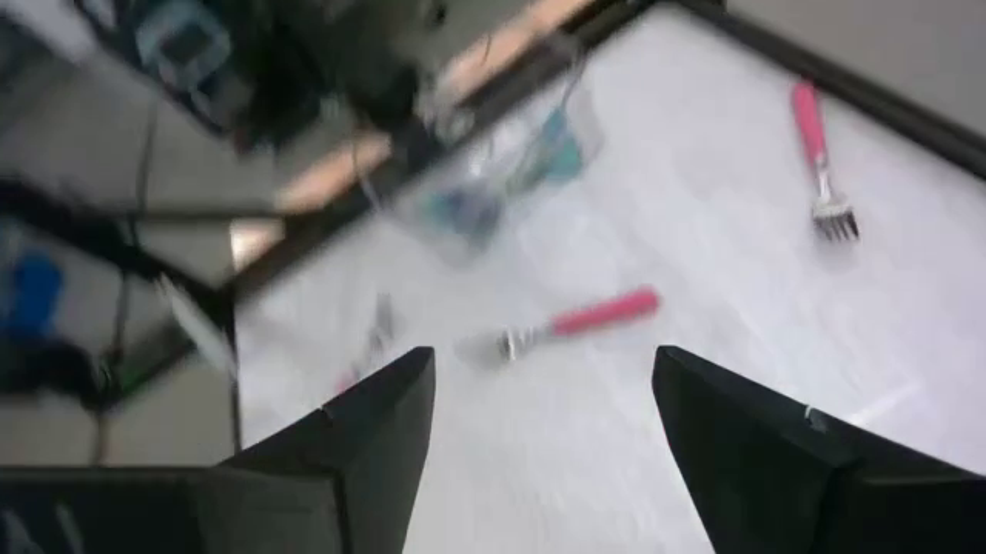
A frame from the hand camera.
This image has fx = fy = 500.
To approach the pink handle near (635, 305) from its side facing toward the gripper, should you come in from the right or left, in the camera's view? left
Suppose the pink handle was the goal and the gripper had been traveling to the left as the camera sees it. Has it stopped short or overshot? overshot
